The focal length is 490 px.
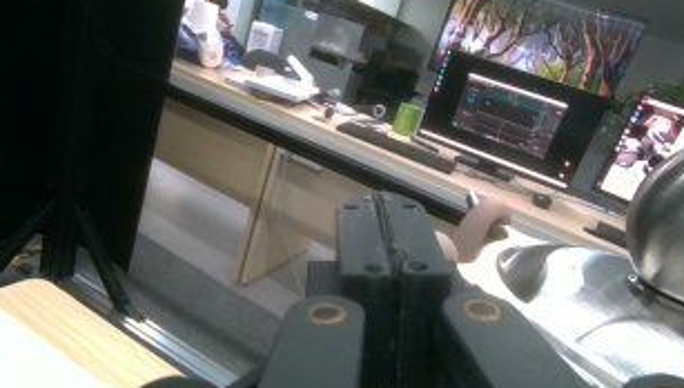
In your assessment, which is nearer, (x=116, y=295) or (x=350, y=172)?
(x=350, y=172)

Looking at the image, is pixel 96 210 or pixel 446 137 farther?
pixel 446 137

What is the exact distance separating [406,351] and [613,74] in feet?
14.387

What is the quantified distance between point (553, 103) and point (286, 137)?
105.2cm

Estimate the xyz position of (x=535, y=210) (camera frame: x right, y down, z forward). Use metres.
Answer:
(0.599, 0.052, 1.508)

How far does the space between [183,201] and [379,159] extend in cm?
151.1

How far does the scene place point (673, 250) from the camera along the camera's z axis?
9.6 centimetres

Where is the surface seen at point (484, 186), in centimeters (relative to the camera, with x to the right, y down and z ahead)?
(47.6, -2.6, 163.0)

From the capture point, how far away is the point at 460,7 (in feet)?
13.766

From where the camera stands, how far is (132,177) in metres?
1.417

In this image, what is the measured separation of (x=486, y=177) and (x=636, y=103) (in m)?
0.531

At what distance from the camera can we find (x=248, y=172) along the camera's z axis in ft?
6.050

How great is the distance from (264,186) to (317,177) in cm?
21.5

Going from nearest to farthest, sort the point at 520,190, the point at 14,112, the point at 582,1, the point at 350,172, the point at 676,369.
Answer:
the point at 676,369 → the point at 350,172 → the point at 14,112 → the point at 520,190 → the point at 582,1

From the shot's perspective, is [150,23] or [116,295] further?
[116,295]

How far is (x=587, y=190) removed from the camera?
1794 millimetres

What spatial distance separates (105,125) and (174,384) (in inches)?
59.68

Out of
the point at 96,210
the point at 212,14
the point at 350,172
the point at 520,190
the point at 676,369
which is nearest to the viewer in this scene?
the point at 676,369

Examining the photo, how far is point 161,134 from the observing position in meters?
1.967

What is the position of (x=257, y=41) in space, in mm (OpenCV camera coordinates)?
(-810, -1454, 4617)

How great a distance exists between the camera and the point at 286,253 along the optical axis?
2120mm

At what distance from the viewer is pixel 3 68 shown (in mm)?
1234

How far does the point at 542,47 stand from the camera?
3.965 m
